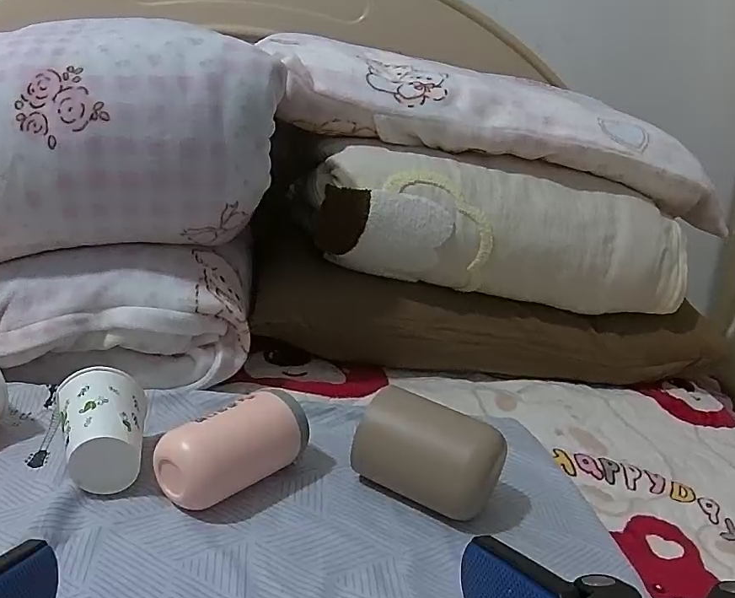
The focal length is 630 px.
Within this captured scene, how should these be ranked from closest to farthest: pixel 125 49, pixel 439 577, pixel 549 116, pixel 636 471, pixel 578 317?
pixel 439 577 → pixel 125 49 → pixel 636 471 → pixel 549 116 → pixel 578 317

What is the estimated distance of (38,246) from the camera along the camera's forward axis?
0.506 m

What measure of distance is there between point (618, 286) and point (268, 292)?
0.412 metres

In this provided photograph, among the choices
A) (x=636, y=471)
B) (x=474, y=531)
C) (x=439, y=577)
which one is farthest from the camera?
(x=636, y=471)

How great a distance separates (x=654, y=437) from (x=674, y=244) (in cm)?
23.8

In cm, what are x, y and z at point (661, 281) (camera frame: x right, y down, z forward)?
(36.6, -3.4, 71.7)

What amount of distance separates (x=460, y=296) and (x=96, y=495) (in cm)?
45.6

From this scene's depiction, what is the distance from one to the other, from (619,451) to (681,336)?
0.226 m

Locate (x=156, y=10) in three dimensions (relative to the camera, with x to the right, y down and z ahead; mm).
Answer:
(-317, -481, 900)

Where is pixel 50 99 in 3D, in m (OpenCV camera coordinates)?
(-0.252, -0.176, 0.452)

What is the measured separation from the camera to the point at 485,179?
0.671 metres

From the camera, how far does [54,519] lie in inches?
13.69

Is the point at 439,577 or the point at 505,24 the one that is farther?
the point at 505,24

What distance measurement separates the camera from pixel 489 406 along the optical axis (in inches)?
26.30

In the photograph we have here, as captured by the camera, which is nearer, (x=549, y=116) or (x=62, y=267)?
(x=62, y=267)

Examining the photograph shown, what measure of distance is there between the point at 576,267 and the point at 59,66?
0.570 m

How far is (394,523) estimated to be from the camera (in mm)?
425

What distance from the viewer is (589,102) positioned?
77.9 centimetres

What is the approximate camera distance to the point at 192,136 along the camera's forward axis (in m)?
0.493

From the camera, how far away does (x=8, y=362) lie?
0.499m

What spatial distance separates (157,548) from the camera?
0.356 meters

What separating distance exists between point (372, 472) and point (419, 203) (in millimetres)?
299

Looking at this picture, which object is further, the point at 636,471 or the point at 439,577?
the point at 636,471
